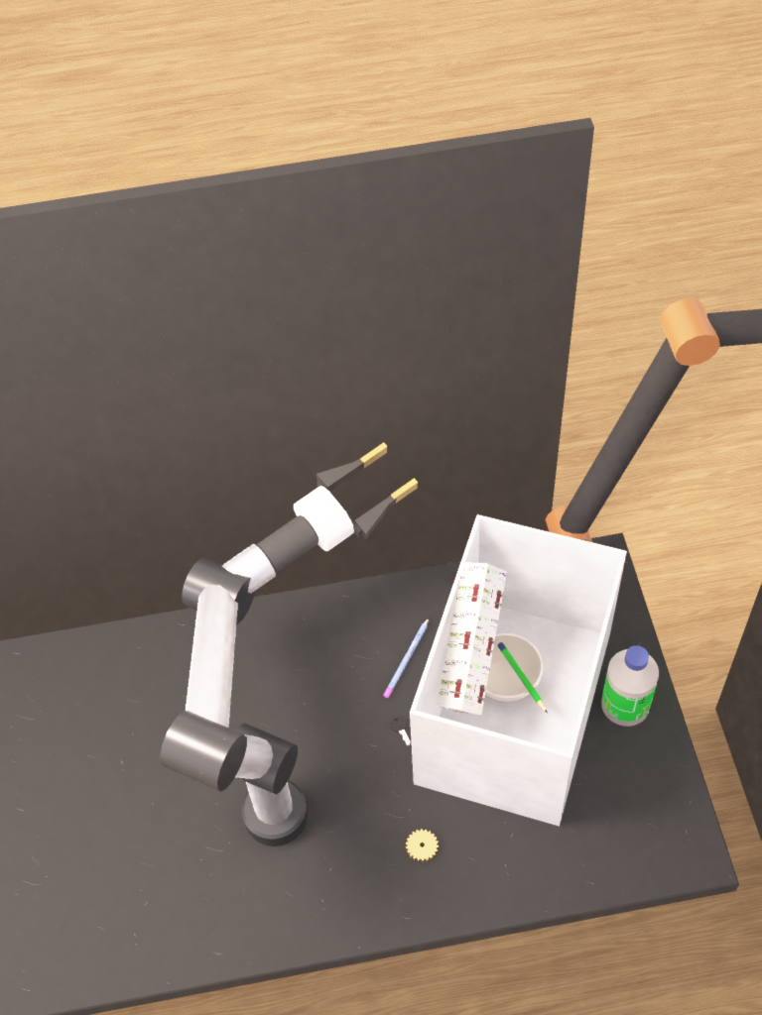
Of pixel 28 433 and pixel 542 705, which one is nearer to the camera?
pixel 542 705

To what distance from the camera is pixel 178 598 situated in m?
2.668

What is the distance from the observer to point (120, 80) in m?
3.817

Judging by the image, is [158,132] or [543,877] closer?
[543,877]

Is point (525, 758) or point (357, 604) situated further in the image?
point (357, 604)

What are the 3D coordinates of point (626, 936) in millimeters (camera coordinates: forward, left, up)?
(2449, -436, -762)

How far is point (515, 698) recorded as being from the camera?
1869 millimetres

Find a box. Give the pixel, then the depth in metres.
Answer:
[471, 638], 1.741 metres

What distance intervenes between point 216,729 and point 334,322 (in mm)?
829

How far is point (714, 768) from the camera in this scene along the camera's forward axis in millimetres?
2618

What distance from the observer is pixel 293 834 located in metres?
1.793

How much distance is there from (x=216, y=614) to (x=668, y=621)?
4.562 feet

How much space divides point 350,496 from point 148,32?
2.059 meters

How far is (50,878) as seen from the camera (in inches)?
70.74

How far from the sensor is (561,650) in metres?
1.949

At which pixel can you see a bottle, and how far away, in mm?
(629, 686), 1800 mm

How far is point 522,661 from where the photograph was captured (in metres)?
1.931

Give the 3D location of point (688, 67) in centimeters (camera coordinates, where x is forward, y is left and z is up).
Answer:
(375.0, -83.5, 119.6)

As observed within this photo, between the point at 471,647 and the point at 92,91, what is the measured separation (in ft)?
8.561
